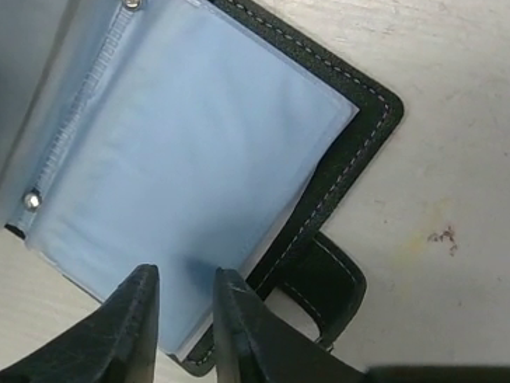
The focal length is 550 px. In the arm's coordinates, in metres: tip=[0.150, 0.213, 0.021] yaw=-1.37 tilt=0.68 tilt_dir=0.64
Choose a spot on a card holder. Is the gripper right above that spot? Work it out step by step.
Card holder: pixel (97, 100)
Going straight down, the gripper lands at: (199, 262)
Error right in the picture ≈ -0.031 m
Error up in the picture ≈ 0.045 m
Picture right, in the arm's axes = (cos(yaw), sin(yaw)) = (cos(-1.37), sin(-1.37)) = (0.199, -0.980)
Picture up, in the arm's axes = (-sin(yaw), cos(yaw)) = (0.980, 0.199)
Move = error right × picture right + error up × picture up = -0.031 × (0.199, -0.980) + 0.045 × (0.980, 0.199) = (0.038, 0.039) m
Goal = tip + move = (0.150, 0.213) + (0.038, 0.039) = (0.188, 0.252) m
Distance to move = √(0.038² + 0.039²) = 0.054 m
Lined up (within 0.02 m)? 0.054 ≥ 0.02, so no
